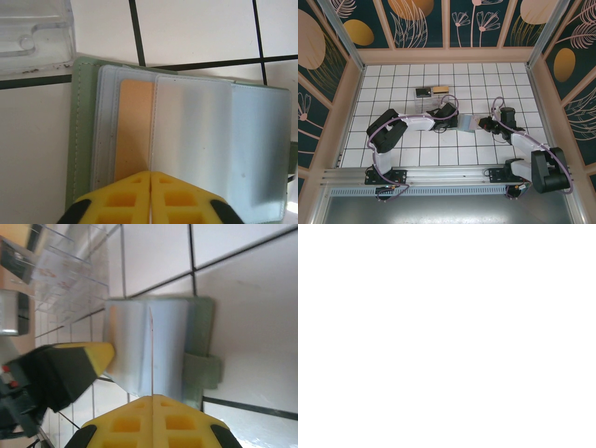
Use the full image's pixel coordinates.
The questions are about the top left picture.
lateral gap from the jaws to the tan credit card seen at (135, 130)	0.8 cm to the left
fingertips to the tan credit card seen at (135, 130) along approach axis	1.0 cm
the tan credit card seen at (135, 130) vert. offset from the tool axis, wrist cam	2.3 cm up
